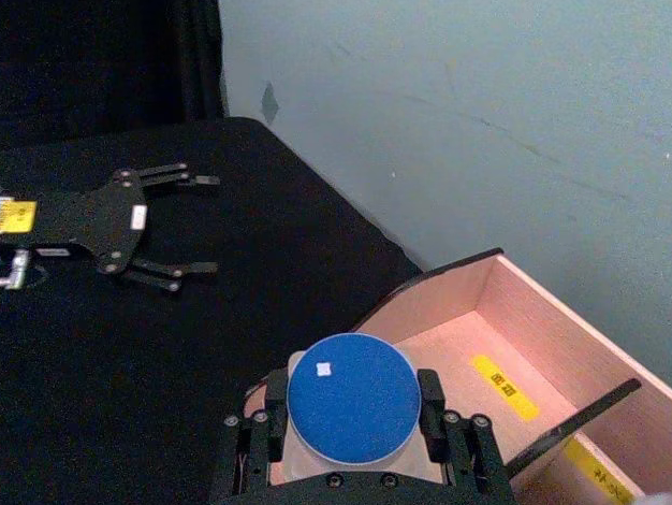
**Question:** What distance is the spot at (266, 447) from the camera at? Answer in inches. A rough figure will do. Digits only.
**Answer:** 5

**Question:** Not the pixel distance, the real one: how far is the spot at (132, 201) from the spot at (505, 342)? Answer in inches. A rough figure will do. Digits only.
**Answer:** 11

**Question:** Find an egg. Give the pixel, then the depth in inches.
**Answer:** no egg visible

